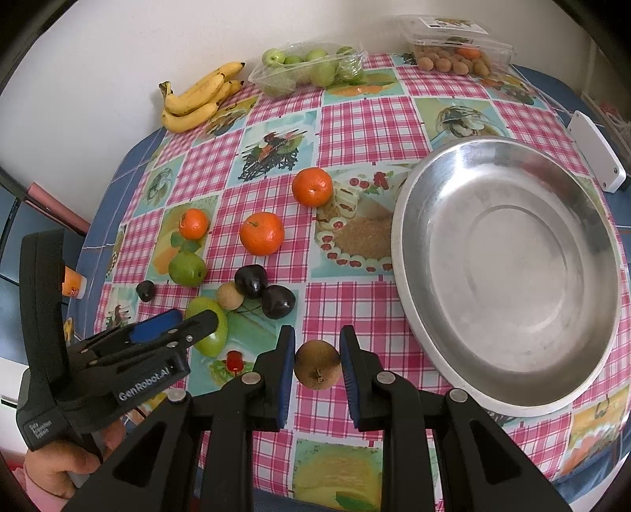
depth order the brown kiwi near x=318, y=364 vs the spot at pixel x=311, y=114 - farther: the spot at pixel x=311, y=114
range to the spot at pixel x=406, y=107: 23.2 cm
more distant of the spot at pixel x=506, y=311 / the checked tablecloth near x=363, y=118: the checked tablecloth near x=363, y=118
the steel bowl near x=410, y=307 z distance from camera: 13.6 cm
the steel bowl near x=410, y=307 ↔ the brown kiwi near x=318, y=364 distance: 6.7 cm
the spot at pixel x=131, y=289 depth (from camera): 28.1 cm
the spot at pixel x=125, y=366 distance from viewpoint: 9.0 cm
